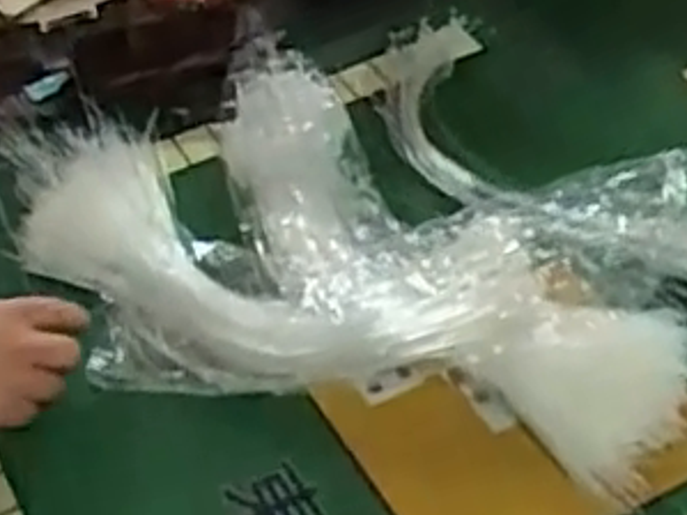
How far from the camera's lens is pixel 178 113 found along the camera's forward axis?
1.03 meters

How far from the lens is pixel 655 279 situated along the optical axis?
907 millimetres

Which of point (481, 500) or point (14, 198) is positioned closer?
point (481, 500)

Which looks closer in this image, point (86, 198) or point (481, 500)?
point (481, 500)

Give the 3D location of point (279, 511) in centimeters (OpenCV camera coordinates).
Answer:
(-4.0, 15.5, 81.6)

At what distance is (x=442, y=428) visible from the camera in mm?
846

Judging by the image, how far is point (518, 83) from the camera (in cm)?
109.3

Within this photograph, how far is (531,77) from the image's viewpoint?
1.10m

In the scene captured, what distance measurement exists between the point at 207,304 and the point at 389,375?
12.8 cm

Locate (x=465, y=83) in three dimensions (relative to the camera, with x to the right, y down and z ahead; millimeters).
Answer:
(99, -143, 1101)

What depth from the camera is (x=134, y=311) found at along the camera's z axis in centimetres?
88.3

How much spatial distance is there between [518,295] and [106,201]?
0.31 metres

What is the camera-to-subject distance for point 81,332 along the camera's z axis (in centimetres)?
86.9

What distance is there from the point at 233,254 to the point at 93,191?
131 mm

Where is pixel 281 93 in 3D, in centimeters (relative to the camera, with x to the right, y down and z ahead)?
(-4.7, -12.4, 99.7)

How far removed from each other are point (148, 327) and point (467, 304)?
0.696 ft

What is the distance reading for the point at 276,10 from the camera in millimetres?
1111

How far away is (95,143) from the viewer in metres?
1.01

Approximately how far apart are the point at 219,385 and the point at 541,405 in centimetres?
20.2

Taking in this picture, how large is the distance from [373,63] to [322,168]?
0.551 feet

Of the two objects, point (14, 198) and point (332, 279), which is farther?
point (14, 198)
